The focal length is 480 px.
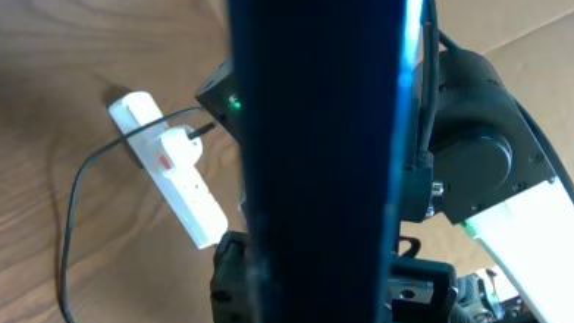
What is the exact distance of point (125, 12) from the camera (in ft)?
2.256

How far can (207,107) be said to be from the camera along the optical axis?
24.3 cm

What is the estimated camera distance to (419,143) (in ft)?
0.696

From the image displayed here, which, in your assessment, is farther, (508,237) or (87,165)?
(87,165)

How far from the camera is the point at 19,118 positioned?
0.459 metres

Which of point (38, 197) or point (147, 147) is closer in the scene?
point (38, 197)

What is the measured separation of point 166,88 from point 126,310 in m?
0.339

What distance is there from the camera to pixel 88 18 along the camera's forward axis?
61.1 cm

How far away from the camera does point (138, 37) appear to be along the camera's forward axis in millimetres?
690

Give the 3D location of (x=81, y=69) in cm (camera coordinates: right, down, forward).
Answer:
(-23.0, -10.3, 56.0)

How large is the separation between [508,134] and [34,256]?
0.381 meters

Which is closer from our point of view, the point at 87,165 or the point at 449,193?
the point at 449,193

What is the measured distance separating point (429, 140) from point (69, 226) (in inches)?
14.22

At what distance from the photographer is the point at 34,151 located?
0.457 m

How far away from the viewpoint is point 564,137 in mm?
808

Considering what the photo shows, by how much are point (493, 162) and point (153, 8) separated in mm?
659

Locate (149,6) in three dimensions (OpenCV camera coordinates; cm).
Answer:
(-20.7, -23.4, 75.0)
